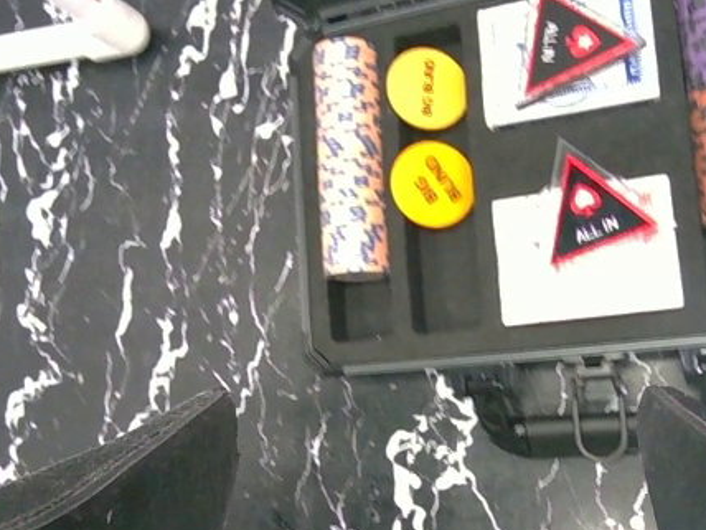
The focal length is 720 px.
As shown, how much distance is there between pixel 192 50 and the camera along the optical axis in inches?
21.79

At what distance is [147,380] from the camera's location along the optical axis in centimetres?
53.3

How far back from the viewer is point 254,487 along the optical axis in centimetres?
48.4

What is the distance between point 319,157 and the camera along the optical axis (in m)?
0.42

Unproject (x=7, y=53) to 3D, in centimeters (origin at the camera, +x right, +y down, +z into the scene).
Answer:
(-26.5, -16.2, 60.2)

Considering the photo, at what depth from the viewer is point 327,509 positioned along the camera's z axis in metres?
0.46

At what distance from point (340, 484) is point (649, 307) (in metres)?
0.23

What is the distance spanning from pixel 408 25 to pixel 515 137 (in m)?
0.10

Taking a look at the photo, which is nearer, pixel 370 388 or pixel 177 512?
pixel 177 512

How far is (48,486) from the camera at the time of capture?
9.6cm

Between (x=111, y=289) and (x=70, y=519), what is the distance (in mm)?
492

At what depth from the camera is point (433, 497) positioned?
1.413 feet

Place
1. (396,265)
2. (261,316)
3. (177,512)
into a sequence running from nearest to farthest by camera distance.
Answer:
(177,512) < (396,265) < (261,316)

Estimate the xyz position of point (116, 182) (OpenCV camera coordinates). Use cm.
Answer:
(-17.5, -6.1, 56.9)

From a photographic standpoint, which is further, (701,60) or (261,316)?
(261,316)

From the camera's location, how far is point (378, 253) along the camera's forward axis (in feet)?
1.32

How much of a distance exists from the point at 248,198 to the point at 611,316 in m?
0.27

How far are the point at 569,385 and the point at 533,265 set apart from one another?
0.289ft

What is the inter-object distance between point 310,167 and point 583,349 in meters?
0.19

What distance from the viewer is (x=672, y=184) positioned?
34.3cm

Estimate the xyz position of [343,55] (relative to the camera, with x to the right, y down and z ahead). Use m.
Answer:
(-0.004, -0.119, 0.419)

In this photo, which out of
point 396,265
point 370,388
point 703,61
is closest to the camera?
point 703,61

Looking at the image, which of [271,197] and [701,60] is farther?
[271,197]
